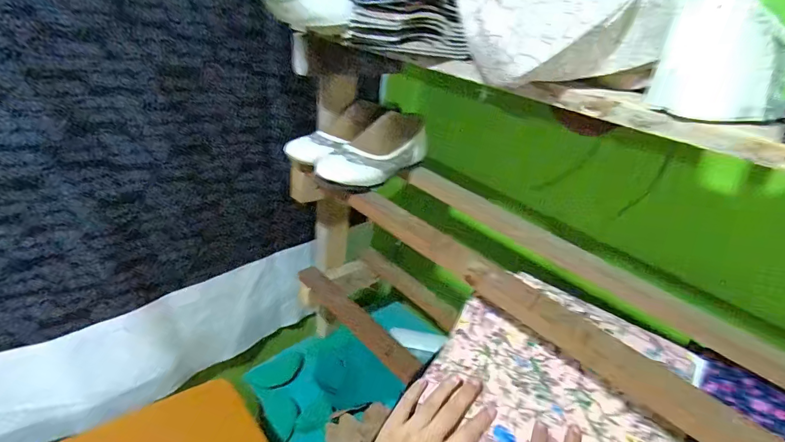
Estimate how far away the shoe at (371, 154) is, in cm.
60.6
